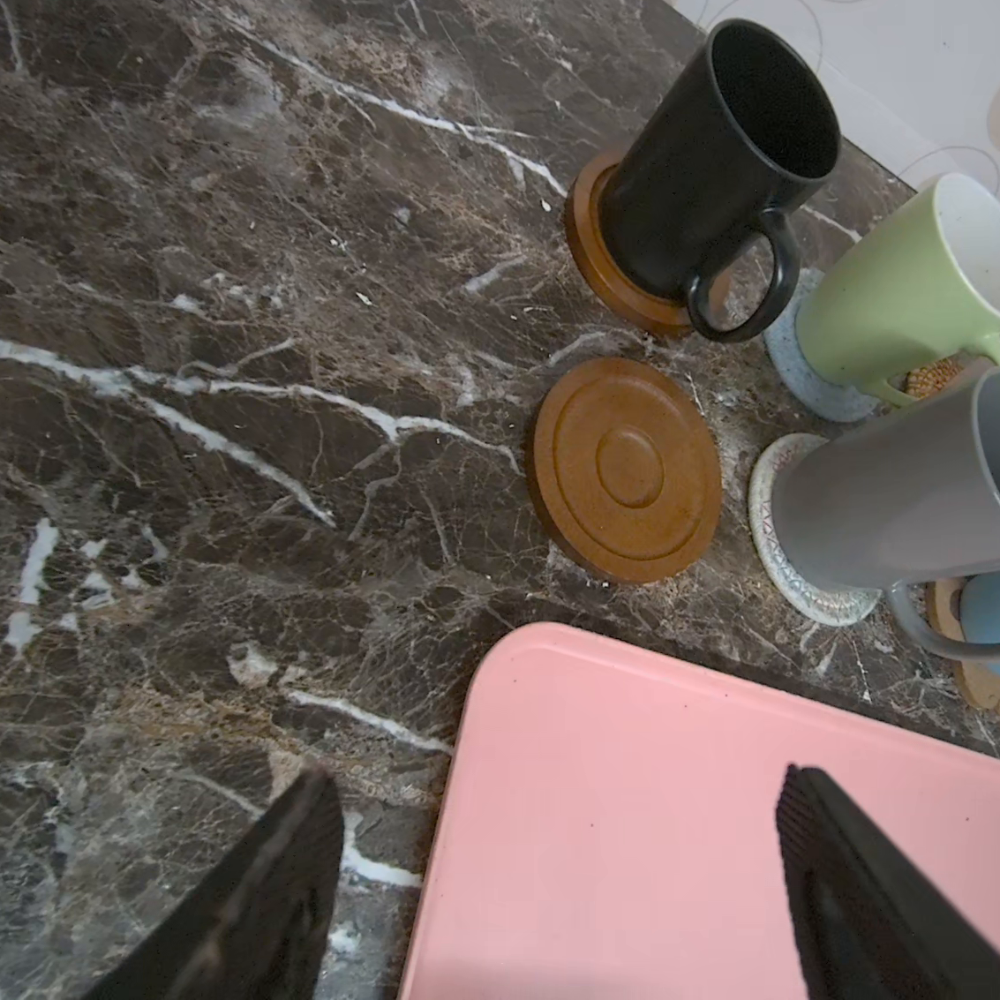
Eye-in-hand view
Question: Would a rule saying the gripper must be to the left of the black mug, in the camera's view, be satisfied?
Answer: yes

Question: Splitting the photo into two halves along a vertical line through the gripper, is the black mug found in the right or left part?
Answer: right

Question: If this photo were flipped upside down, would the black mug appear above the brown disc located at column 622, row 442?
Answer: no

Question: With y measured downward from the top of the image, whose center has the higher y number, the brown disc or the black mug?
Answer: the brown disc

